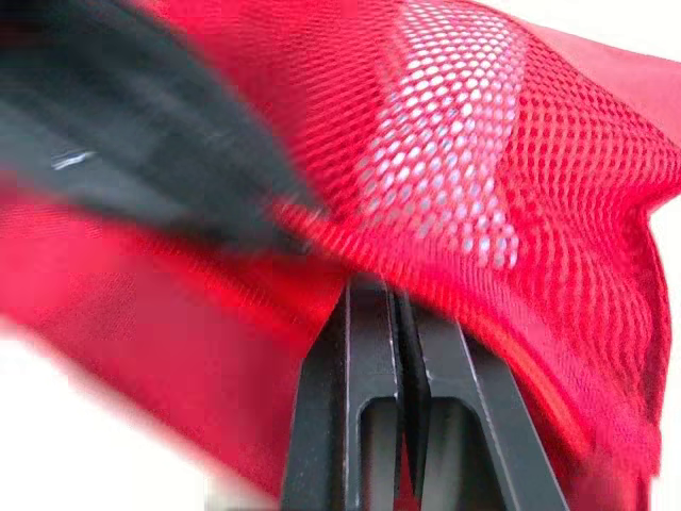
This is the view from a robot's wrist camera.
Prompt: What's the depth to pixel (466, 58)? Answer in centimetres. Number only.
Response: 12.8

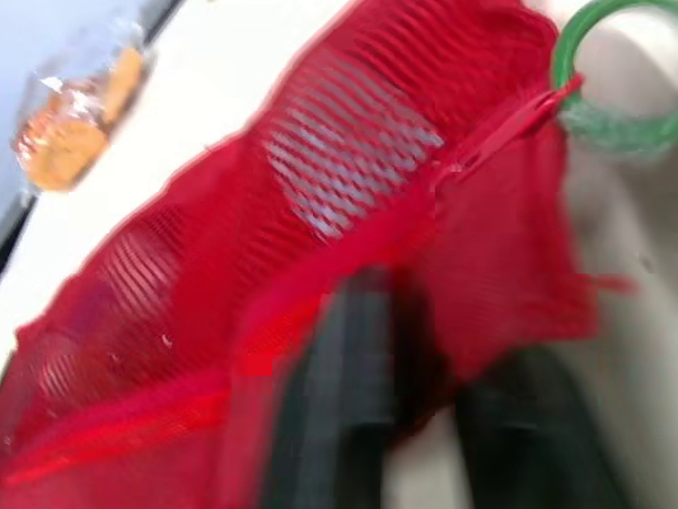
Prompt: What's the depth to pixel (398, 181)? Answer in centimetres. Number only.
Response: 13.2

